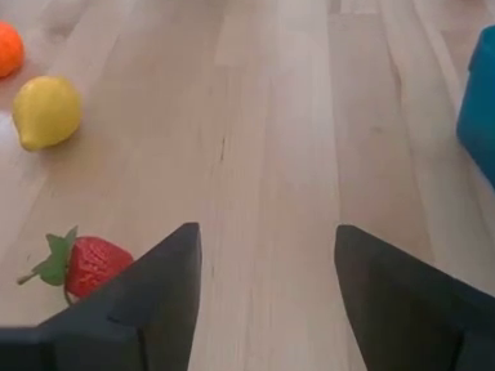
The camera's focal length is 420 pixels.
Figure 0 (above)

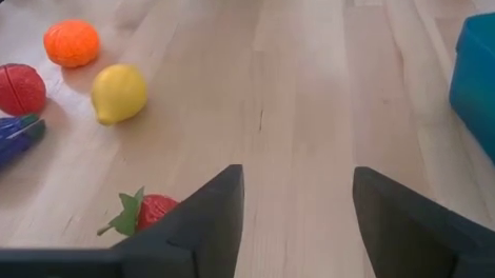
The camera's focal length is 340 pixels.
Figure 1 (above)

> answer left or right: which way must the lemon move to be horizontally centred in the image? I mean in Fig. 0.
right
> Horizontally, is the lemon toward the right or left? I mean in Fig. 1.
left
